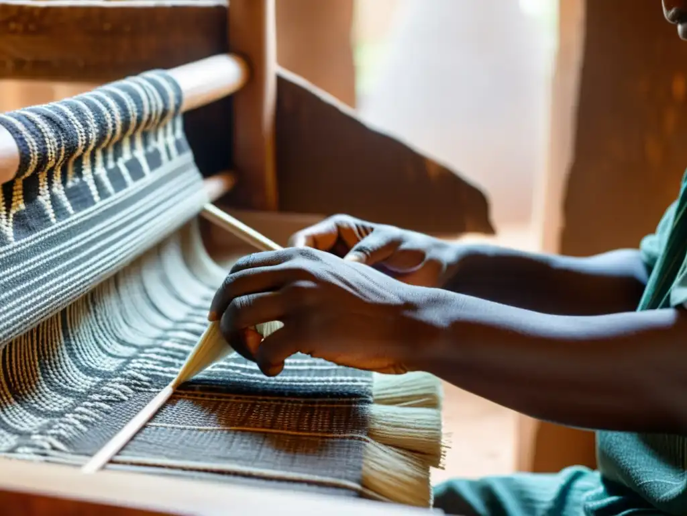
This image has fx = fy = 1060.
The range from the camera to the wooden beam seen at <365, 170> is 1.098 m.
